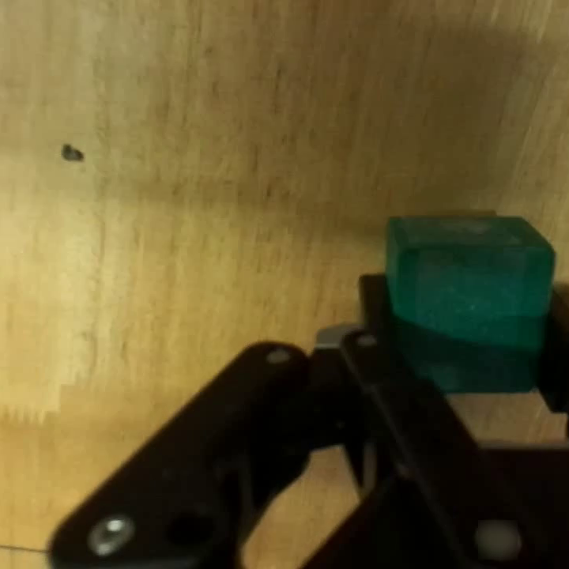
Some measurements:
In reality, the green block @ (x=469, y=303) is 39 mm wide.
